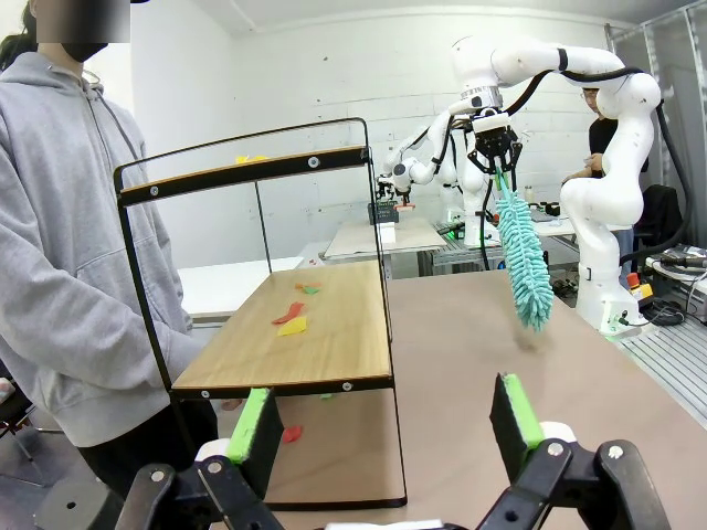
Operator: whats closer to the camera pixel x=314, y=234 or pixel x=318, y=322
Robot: pixel x=318, y=322
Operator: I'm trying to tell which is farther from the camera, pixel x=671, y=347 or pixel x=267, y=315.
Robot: pixel x=671, y=347
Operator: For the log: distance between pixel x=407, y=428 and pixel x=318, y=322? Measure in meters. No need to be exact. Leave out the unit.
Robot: 0.19
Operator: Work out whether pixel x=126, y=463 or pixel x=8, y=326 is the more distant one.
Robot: pixel x=126, y=463
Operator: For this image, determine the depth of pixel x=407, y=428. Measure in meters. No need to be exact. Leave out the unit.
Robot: 0.49
